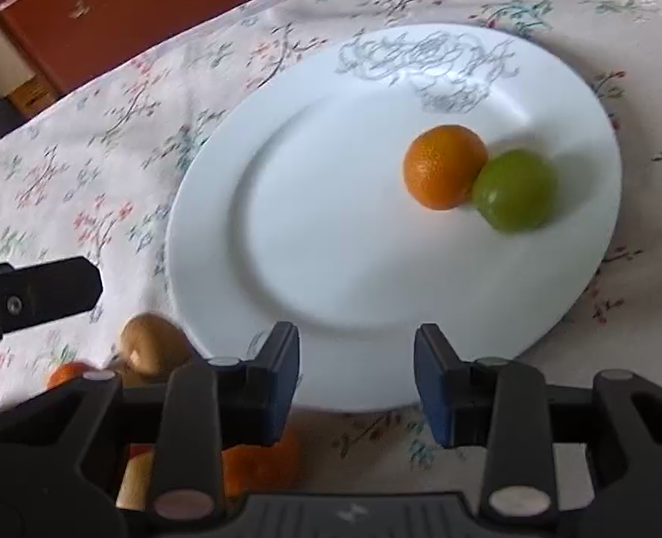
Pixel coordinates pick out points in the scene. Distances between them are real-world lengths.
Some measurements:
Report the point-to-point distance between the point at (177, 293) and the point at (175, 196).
77 mm
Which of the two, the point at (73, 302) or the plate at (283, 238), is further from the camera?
The plate at (283, 238)
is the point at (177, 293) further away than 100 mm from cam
Yes
